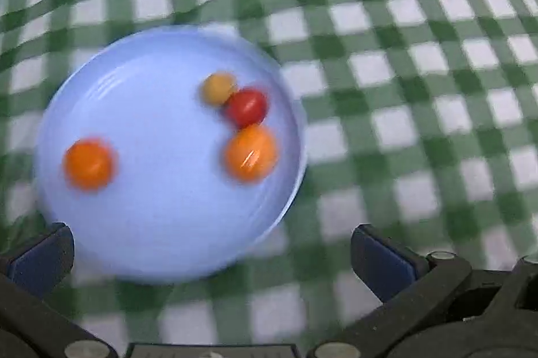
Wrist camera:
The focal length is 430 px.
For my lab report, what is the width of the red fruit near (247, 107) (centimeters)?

3.1 centimeters

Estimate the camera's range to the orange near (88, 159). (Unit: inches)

The depth is 11.5 inches.

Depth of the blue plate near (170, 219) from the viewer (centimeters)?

Somewhere near 29.7 centimeters.

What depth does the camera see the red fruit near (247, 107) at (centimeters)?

About 31.0 centimeters from the camera.

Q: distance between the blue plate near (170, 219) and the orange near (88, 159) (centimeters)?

It comes to 7.2 centimeters.

